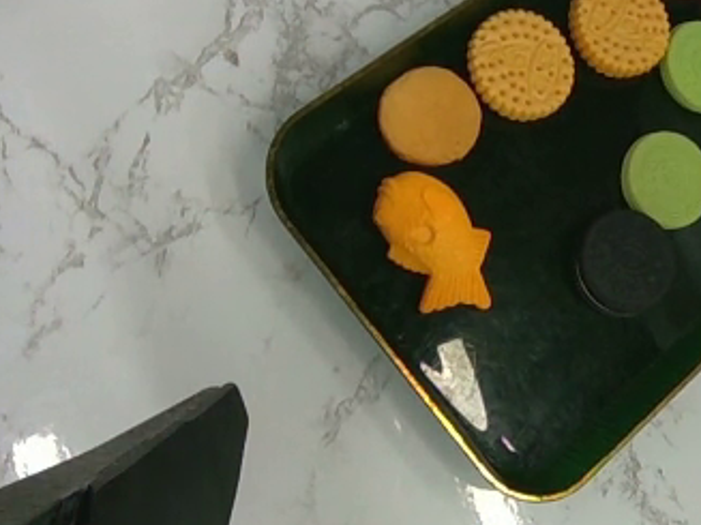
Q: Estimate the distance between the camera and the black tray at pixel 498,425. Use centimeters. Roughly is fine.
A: 34 centimeters
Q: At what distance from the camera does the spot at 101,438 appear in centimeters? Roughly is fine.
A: 32 centimeters
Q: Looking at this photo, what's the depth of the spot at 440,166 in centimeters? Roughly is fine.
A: 35 centimeters
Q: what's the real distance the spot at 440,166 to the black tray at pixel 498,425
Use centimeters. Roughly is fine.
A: 11 centimeters
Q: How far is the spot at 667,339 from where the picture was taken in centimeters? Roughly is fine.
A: 36 centimeters
